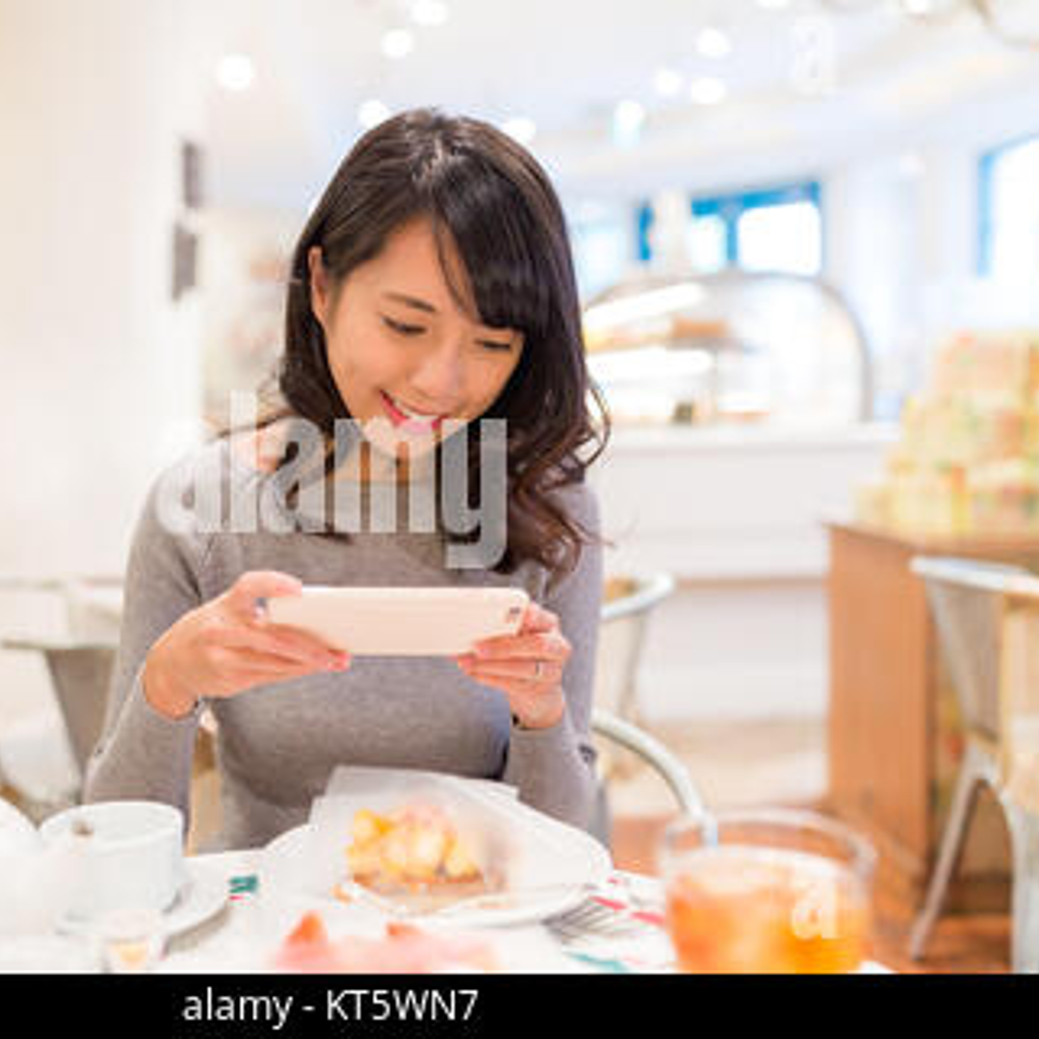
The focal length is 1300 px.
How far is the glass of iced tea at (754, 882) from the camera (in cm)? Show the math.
Edge pixels: (663, 891), (871, 891)
Real size ≈ 10.8 cm
Size in the image = 871 - 663 = 208 px
Distance = focal length × real size / size in the image = 1300 × 10.8 / 208 = 67.5 cm
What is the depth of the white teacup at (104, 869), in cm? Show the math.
Edge pixels: (41, 842), (184, 842)
Real size ≈ 8.9 cm
Size in the image = 184 - 41 = 143 px
Distance = focal length × real size / size in the image = 1300 × 8.9 / 143 = 80.9 cm
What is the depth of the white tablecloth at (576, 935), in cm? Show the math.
Edge pixels: (174, 944), (674, 963)
Real size ≈ 32.5 cm
Size in the image = √((674 - 174)² + (963 - 944)²) = 500 px
Distance = focal length × real size / size in the image = 1300 × 32.5 / 500 = 84.5 cm
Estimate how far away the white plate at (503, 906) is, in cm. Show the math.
Edge pixels: (257, 877), (612, 871)
Real size ≈ 24.8 cm
Size in the image = √((612 - 257)² + (877 - 871)²) = 355 px
Distance = focal length × real size / size in the image = 1300 × 24.8 / 355 = 90.8 cm
